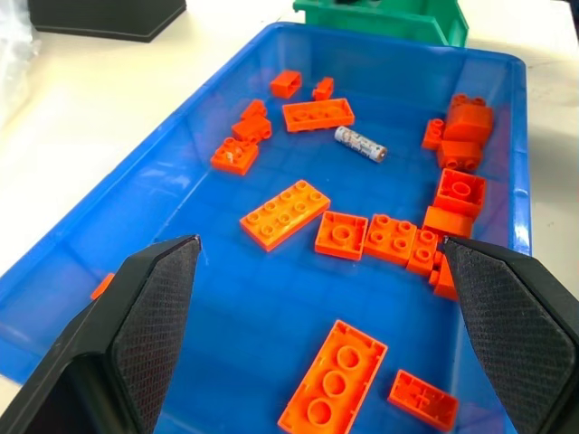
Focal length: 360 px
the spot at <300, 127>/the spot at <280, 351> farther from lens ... spot at <300, 127>
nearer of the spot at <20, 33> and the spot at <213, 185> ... spot at <213, 185>
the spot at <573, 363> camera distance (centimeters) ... 5.6
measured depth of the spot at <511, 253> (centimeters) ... 8.0
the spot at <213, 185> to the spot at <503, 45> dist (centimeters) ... 41.3
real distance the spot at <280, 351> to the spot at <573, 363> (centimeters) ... 16.0
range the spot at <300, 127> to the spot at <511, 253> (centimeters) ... 25.1
